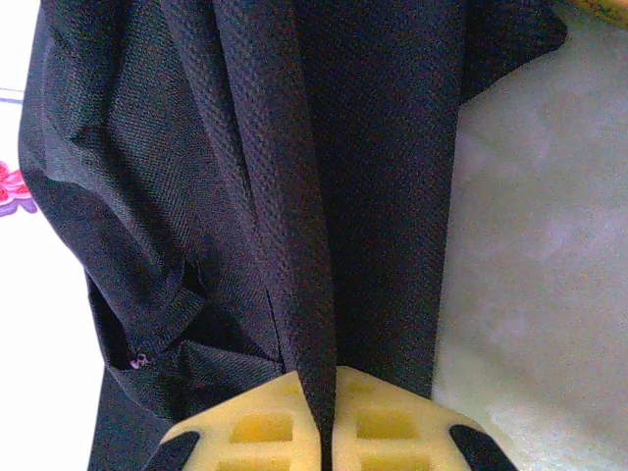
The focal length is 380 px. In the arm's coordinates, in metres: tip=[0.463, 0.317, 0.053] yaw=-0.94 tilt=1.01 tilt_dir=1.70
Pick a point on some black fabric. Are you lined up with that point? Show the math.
Black fabric: pixel (236, 161)
Going straight down, the gripper lands at: (387, 366)
Error right in the image: about 0.005 m, ignoring height (the point only appears left of the landing spot because of the viewpoint)
Error up in the image: about 0.052 m
Image right, in the arm's axes = (cos(yaw), sin(yaw)) = (cos(-0.94), sin(-0.94)) = (0.590, -0.808)
Image up, in the arm's axes = (-sin(yaw), cos(yaw)) = (0.808, 0.590)
Move = error right * image right + error up * image up = 0.005 * (0.590, -0.808) + 0.052 * (0.808, 0.590) = (0.045, 0.027) m
Goal = tip + move = (0.463, 0.317) + (0.045, 0.027) = (0.508, 0.344) m
Distance to move = sqrt(0.045^2 + 0.027^2) = 0.052 m
Lined up (within 0.02 m)? 0.052 >= 0.02, so no
